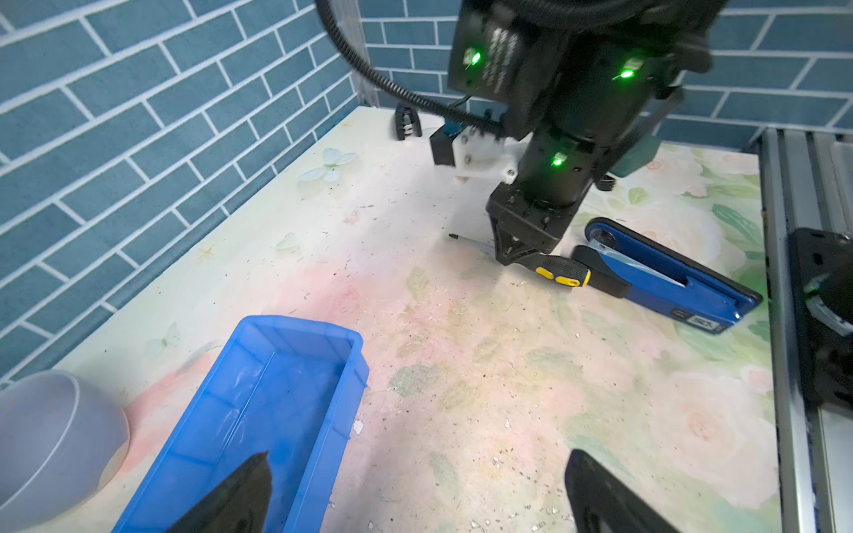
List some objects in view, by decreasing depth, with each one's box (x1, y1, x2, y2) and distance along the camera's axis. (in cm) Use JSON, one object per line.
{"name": "blue plastic bin", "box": [113, 316, 369, 533], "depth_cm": 31.0}
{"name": "blue stapler", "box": [571, 218, 762, 334], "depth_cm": 30.3}

